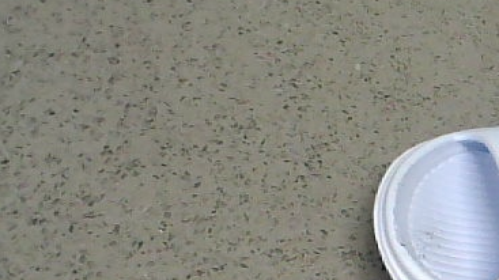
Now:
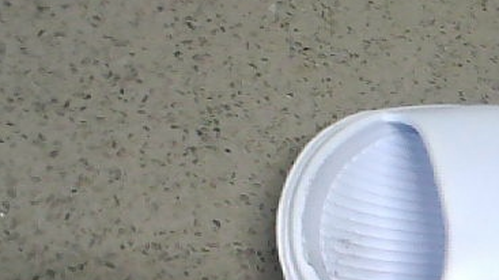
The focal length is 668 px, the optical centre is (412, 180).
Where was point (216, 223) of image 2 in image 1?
[324, 232]
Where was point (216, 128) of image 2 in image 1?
[319, 160]
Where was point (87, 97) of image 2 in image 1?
[220, 142]
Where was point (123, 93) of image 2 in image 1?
[246, 138]
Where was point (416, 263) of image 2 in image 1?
[490, 247]
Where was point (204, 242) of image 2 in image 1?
[315, 247]
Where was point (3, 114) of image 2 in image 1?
[158, 158]
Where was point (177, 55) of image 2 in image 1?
[286, 107]
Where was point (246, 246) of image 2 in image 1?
[349, 249]
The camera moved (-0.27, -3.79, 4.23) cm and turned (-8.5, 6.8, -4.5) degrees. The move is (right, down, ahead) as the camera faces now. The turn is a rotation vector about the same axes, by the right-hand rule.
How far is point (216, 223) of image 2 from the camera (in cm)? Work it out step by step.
Same point in image 1: (324, 232)
Lens distortion: small
Corrected for the turn = (324, 232) rotated by (8.5, -6.8, 4.5) degrees = (242, 122)
Shift in y = 122 − 223 = -101 px
Pixels from centre = 122 − 180 = -58 px
Depth = (focal length × move down − pixels from centre × move ahead) ÷ shift = (668 × (-3.79) − (-58) × 4.23) ÷ (-101) = (-2531.72 − (-245.34)) ÷ (-101) = -2286.38 ÷ (-101) = 22.6 cm
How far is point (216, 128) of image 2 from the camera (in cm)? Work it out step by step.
Same point in image 1: (319, 160)
Lens distortion: small
Corrected for the turn = (319, 160) rotated by (8.5, -6.8, 4.5) degrees = (240, 47)
Shift in y = 47 − 128 = -81 px
Pixels from centre = 47 − 180 = -133 px
Depth = (focal length × move down − pixels from centre × move ahead) ÷ shift = (668 × (-3.79) − (-133) × 4.23) ÷ (-81) = (-2531.72 − (-562.59)) ÷ (-81) = -1969.13 ÷ (-81) = 24.3 cm
